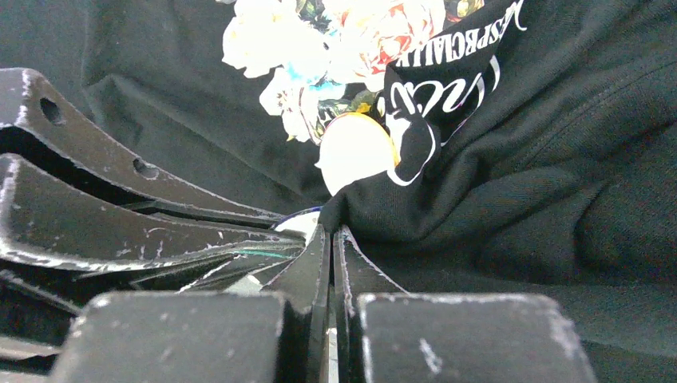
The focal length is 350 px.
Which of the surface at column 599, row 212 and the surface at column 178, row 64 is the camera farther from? the surface at column 178, row 64
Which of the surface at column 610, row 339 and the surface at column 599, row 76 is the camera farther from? the surface at column 599, row 76
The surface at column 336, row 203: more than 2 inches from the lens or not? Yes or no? yes
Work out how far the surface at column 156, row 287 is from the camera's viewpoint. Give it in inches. 5 inches
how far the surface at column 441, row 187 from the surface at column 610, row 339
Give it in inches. 3 inches
